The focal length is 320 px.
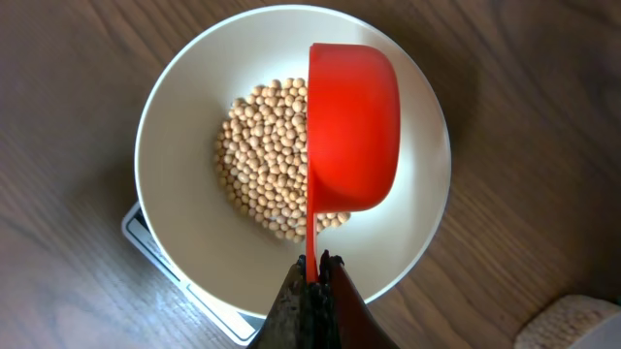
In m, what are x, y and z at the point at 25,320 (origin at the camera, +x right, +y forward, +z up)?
(-0.263, 0.292, -0.138)

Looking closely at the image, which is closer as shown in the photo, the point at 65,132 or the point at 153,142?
the point at 153,142

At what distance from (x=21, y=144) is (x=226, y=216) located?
0.710 feet

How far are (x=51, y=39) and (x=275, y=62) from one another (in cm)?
22.0

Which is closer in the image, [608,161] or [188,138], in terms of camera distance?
[188,138]

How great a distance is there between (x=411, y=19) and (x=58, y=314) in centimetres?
40.8

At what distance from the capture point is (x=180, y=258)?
17.5cm

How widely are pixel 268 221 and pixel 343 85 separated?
5.99 inches

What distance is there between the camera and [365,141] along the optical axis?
0.091 metres

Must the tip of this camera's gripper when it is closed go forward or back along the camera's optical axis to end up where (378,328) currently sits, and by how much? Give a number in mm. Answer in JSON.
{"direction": "back", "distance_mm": 35}

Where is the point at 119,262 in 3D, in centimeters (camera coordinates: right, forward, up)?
(-16.9, 28.2, -8.1)

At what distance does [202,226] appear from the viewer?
0.654 feet

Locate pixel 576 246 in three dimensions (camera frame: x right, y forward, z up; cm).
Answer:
(22.2, 25.7, -6.1)

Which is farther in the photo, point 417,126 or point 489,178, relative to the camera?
point 489,178

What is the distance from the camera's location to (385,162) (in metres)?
0.094

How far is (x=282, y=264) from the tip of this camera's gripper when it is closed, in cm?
12.1

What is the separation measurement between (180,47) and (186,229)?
0.541 feet

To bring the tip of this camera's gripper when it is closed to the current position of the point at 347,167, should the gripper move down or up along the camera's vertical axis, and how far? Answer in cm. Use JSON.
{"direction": "up", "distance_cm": 3.6}

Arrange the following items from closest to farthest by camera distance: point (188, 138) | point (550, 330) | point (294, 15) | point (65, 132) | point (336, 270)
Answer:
point (336, 270)
point (294, 15)
point (188, 138)
point (550, 330)
point (65, 132)

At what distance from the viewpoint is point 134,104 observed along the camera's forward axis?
0.891ft

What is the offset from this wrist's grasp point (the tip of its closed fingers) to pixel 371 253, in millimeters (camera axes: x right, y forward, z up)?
(39, 98, -14)

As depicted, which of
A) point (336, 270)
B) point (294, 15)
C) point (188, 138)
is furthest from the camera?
point (188, 138)

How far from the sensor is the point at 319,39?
0.568 feet

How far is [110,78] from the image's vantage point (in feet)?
0.890

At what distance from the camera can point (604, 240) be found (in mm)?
256

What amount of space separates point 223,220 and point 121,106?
14.9 cm

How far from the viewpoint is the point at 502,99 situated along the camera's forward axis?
0.832 ft
